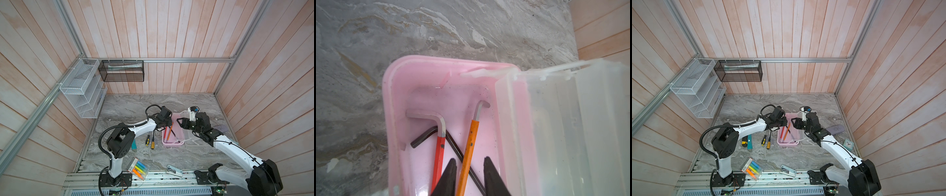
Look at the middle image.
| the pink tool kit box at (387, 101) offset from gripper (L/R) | 0.06 m to the left |
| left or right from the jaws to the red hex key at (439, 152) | left |
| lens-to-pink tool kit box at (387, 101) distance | 0.08 m |
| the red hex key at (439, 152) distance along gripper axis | 0.04 m |
